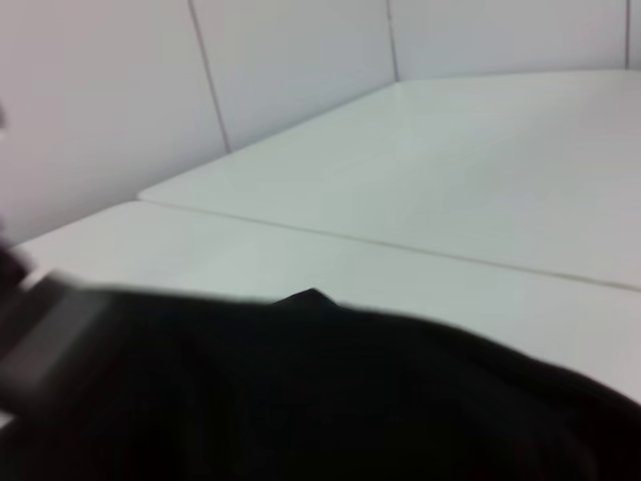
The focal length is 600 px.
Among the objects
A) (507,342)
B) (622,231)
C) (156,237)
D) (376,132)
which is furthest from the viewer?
(376,132)

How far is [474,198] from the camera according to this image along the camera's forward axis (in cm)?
54.9

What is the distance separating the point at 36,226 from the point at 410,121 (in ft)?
1.671

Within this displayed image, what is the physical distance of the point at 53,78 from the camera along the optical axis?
0.724m

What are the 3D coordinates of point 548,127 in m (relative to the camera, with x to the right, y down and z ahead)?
(0.255, -0.131, 0.703)

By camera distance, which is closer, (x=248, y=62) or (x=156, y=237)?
(x=156, y=237)

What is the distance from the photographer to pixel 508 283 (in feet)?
1.311

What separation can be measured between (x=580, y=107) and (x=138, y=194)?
1.860ft

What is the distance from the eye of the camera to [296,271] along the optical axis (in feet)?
1.573

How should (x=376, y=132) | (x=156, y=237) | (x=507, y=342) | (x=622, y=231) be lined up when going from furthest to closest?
(x=376, y=132) > (x=156, y=237) > (x=622, y=231) > (x=507, y=342)

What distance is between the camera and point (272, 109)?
954 mm

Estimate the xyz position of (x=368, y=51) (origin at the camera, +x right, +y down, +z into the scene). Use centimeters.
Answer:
(7.3, -33.5, 107.4)

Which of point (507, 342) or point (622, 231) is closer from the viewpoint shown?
point (507, 342)

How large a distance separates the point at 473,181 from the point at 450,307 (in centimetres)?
23.4

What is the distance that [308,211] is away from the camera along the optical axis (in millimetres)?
601

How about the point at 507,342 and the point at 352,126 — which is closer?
the point at 507,342

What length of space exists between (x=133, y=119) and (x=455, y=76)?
568mm

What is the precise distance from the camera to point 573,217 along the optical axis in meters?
0.471

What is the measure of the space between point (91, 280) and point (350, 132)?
0.454 meters

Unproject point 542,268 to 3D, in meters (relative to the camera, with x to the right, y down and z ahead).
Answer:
(0.145, 0.018, 0.409)

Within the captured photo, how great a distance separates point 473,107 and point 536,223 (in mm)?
433

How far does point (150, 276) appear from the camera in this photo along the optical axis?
0.530 meters

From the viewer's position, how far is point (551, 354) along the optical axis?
0.323 m
